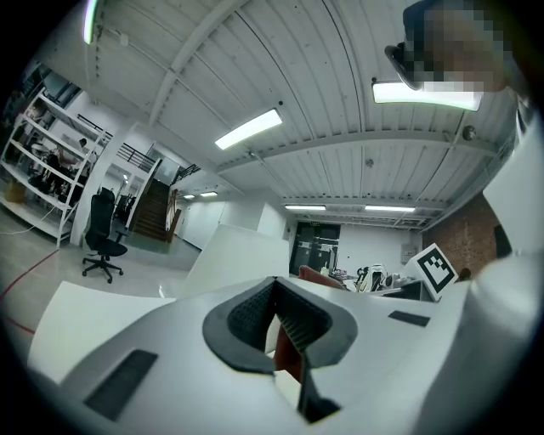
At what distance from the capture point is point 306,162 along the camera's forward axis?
2.418 meters

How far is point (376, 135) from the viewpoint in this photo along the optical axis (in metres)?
1.269

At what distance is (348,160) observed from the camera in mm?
2027

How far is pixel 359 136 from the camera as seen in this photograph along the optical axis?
4.622 feet

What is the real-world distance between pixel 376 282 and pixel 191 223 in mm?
6278

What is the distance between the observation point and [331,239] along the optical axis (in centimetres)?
450.2

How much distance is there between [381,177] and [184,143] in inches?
174.05

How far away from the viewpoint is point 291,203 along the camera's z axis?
394.1 cm

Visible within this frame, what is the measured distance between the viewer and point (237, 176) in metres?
3.488

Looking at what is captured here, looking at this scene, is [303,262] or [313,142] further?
[303,262]

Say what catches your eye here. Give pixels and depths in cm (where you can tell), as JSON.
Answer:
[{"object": "cloth", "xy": [314, 273], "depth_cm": 16.5}, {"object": "shade", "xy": [234, 255]}]

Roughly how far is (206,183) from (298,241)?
417.2 centimetres

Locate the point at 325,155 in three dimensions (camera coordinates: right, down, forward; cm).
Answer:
(96.1, -110.5, 209.1)

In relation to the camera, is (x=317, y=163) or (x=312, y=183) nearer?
(x=317, y=163)

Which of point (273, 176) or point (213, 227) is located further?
point (213, 227)

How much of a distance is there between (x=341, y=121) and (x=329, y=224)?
12.692ft

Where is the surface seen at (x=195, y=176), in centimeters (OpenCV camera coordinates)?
(-279.7, -144.5, 412.3)

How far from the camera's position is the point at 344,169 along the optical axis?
7.450 ft
